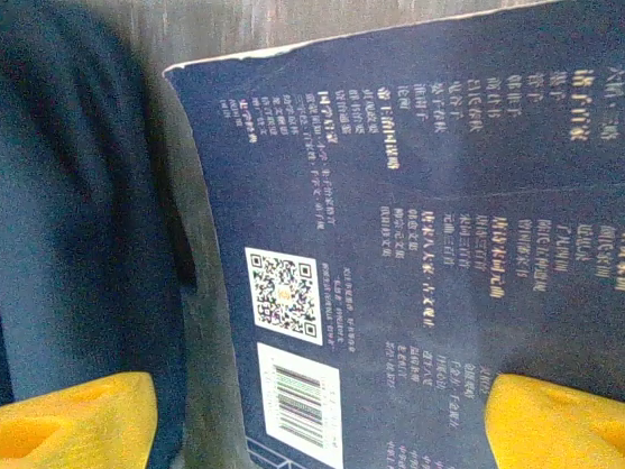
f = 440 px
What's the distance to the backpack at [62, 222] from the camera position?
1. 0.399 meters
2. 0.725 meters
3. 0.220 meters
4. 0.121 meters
4
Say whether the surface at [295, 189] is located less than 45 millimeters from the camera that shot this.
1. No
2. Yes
1
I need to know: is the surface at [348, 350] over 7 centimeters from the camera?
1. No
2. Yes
2
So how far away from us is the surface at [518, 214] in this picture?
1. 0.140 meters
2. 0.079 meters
2
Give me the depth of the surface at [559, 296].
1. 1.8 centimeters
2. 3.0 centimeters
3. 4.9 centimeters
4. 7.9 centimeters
4
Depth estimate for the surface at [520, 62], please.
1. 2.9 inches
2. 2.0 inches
1
